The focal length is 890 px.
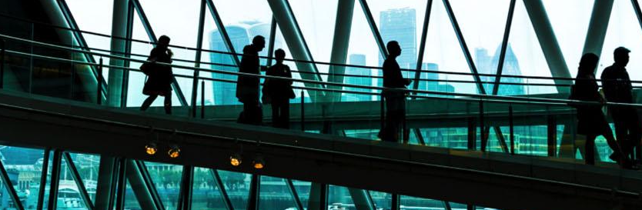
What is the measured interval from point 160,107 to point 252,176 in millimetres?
8059

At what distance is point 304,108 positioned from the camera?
17640 millimetres

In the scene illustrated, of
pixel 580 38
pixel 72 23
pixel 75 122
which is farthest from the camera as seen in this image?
pixel 72 23

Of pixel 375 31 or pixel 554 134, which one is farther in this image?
pixel 375 31

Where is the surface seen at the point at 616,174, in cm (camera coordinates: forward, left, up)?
(1474, -476, -111)

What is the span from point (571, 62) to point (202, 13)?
41.2 feet

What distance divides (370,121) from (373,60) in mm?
11566

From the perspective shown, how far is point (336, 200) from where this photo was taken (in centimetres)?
2473

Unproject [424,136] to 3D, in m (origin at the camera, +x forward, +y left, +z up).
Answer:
(16.60, -1.91, -0.58)

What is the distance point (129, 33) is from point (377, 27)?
373 inches

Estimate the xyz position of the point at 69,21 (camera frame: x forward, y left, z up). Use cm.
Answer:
(3248, 938, 310)

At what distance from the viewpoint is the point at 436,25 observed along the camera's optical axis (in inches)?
1105

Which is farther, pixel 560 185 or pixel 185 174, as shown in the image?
pixel 185 174

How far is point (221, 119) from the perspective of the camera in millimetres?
17676

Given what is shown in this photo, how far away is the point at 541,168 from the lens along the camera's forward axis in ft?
50.6

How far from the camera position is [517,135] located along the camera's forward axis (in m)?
15.9

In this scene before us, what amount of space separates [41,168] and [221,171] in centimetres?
597

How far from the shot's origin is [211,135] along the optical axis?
17.5 metres

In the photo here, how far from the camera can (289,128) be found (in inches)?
689

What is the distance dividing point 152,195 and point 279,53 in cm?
1002

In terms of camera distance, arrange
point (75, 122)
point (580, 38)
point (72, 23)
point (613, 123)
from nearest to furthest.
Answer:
point (613, 123) → point (75, 122) → point (580, 38) → point (72, 23)

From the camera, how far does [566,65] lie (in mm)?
22950

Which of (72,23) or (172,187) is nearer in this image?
(172,187)
